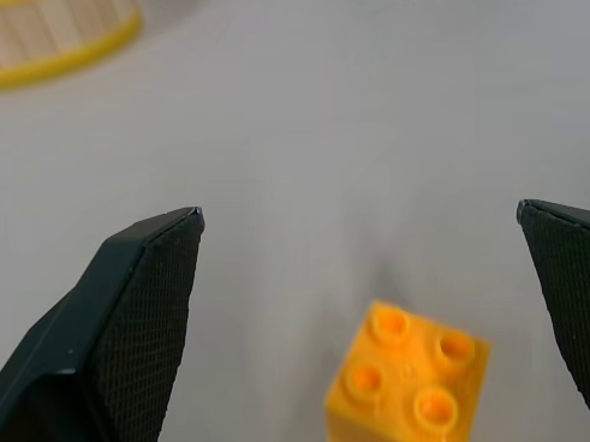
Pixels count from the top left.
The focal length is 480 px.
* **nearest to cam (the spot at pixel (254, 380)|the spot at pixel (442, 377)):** spot at pixel (442, 377)
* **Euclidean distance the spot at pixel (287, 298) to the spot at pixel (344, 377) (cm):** 5.5
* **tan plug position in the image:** Not visible.
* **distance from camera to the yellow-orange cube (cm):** 11.5
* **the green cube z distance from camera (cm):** No green cube in view.
